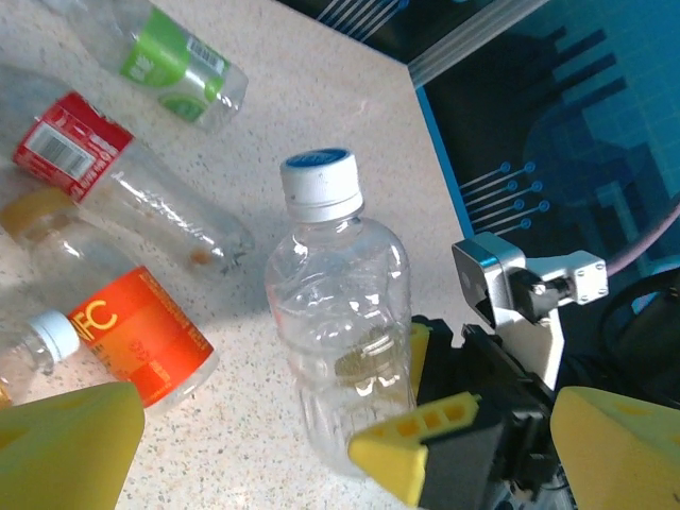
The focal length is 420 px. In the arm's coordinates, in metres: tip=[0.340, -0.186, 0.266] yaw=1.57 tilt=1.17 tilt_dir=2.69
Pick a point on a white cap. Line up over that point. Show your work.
White cap: at (320, 180)
Going straight down, the gripper lands at: (53, 449)
Gap right in the picture ~ 0.009 m
Gap up in the picture ~ 0.083 m
Picture right, in the arm's axes = (cos(yaw), sin(yaw)) = (cos(1.57), sin(1.57)) = (0.001, 1.000)
Picture up, in the arm's axes = (-sin(yaw), cos(yaw)) = (-1.000, 0.001)
Move = gap right * picture right + gap up * picture up = 0.009 * (0.001, 1.000) + 0.083 * (-1.000, 0.001) = (-0.083, 0.009) m
New position = tip + move = (0.340, -0.186) + (-0.083, 0.009) = (0.257, -0.177) m
Distance to move = sqrt((-0.083)**2 + 0.009**2) = 0.083 m
Lined up before the move (within 0.02 m)? 0.083 >= 0.02, so no
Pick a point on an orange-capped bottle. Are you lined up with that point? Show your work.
Orange-capped bottle: at (121, 312)
Going straight down, the gripper lands at: (53, 449)
Gap right in the picture ~ 0.002 m
Gap up in the picture ~ 0.075 m
Picture right, in the arm's axes = (cos(yaw), sin(yaw)) = (cos(1.57), sin(1.57)) = (0.001, 1.000)
Picture up, in the arm's axes = (-sin(yaw), cos(yaw)) = (-1.000, 0.001)
Move = gap right * picture right + gap up * picture up = 0.002 * (0.001, 1.000) + 0.075 * (-1.000, 0.001) = (-0.075, 0.002) m
New position = tip + move = (0.340, -0.186) + (-0.075, 0.002) = (0.265, -0.184) m
Distance to move = sqrt((-0.075)**2 + 0.002**2) = 0.075 m
Lined up (within 0.02 m)? 0.075 >= 0.02, so no
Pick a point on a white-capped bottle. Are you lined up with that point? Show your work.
White-capped bottle: at (338, 276)
Going straight down, the gripper lands at: (53, 449)
Gap right in the picture ~ 0.035 m
Gap up in the picture ~ 0.058 m
Picture right, in the arm's axes = (cos(yaw), sin(yaw)) = (cos(1.57), sin(1.57)) = (0.001, 1.000)
Picture up, in the arm's axes = (-sin(yaw), cos(yaw)) = (-1.000, 0.001)
Move = gap right * picture right + gap up * picture up = 0.035 * (0.001, 1.000) + 0.058 * (-1.000, 0.001) = (-0.058, 0.035) m
New position = tip + move = (0.340, -0.186) + (-0.058, 0.035) = (0.282, -0.151) m
Distance to move = sqrt((-0.058)**2 + 0.035**2) = 0.068 m
Lined up (within 0.02 m)? 0.068 >= 0.02, so no
